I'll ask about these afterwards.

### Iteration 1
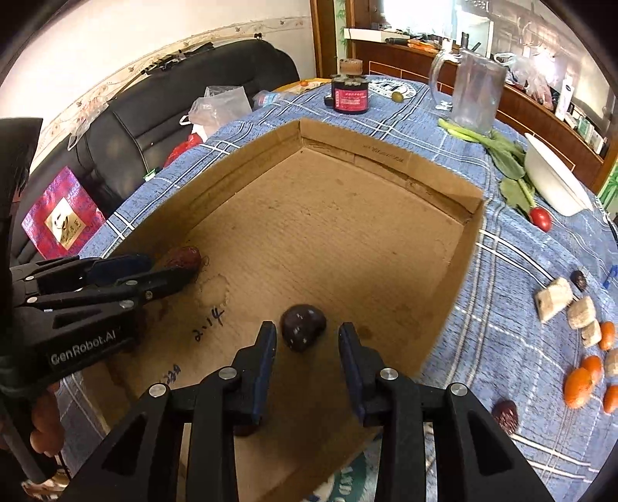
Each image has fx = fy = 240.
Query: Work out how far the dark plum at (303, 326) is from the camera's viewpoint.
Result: 12.3 cm
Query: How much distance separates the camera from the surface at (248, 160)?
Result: 21.0 cm
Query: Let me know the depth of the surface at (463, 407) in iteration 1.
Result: 5.3 cm
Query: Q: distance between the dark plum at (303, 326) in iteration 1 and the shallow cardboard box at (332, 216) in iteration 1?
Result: 10.0 cm

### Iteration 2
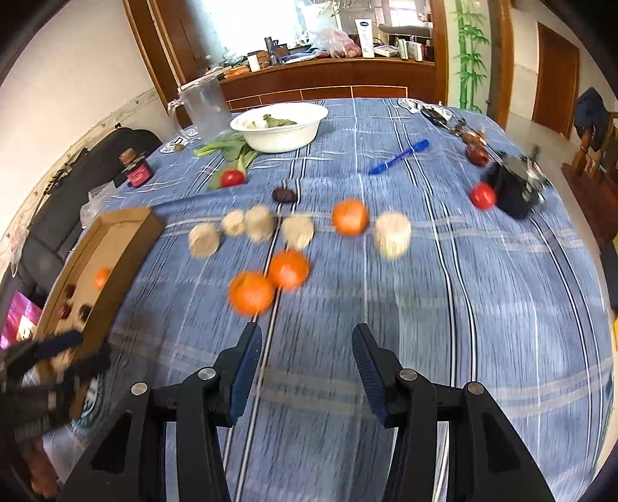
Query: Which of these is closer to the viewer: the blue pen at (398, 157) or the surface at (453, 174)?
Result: the surface at (453, 174)

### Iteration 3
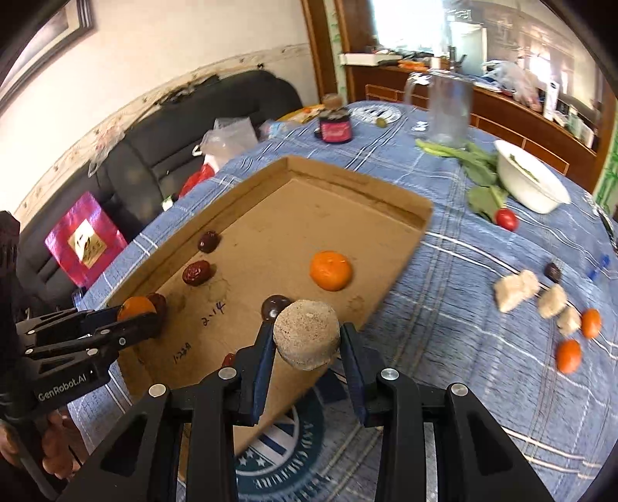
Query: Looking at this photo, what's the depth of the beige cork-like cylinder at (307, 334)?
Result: 10.0 cm
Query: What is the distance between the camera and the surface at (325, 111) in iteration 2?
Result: 30.8 cm
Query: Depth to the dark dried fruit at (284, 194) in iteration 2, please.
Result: 25.1 cm
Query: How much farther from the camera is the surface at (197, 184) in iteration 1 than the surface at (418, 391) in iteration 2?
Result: 12.1 cm
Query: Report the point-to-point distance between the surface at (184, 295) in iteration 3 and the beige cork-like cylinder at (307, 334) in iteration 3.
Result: 17.7 cm
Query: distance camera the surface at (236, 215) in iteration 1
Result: 19.9 cm
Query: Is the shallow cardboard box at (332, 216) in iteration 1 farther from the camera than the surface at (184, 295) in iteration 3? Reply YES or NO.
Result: NO
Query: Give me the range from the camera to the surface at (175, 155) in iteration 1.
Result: 54.0 cm
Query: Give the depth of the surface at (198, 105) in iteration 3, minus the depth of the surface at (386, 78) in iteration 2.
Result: 23.6 cm
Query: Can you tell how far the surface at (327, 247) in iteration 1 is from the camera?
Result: 17.2 cm
